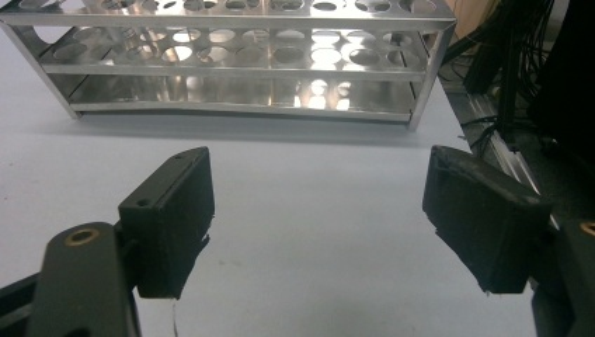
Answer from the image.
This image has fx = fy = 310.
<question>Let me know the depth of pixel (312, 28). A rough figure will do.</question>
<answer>The depth is 159 mm.</answer>
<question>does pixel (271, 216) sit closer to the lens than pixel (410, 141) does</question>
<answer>yes</answer>
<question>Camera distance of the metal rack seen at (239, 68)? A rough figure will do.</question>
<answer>179 mm.</answer>
